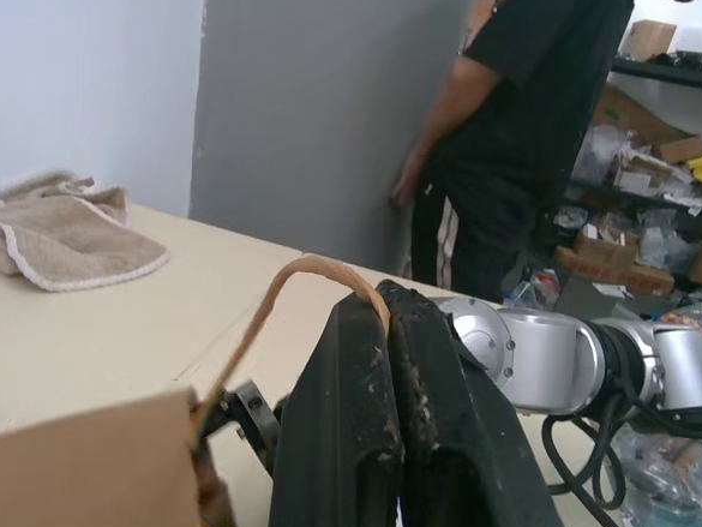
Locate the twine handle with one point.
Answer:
(309, 264)

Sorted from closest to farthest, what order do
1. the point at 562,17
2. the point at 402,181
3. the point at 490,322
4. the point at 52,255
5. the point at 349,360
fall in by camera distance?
the point at 349,360, the point at 490,322, the point at 52,255, the point at 562,17, the point at 402,181

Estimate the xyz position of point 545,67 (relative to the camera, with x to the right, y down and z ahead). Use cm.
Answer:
(36.3, -36.6, 88.3)

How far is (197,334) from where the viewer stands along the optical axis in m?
0.484

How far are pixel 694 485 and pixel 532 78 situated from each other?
1.026 m

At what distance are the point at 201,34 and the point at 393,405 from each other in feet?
3.316

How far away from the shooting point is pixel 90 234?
59.4 centimetres

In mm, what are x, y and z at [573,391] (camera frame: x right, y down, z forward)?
(124, 72, 263)

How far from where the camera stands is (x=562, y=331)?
260 millimetres

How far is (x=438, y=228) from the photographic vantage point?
1067 millimetres

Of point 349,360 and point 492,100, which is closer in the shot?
point 349,360

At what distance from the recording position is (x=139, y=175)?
869 millimetres

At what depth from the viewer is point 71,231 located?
0.580 meters

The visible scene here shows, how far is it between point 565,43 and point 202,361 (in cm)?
84.4

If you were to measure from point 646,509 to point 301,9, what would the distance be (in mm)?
1347

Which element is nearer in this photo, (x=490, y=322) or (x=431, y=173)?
(x=490, y=322)

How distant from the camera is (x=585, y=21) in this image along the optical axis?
2.805ft

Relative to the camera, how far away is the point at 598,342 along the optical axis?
268mm
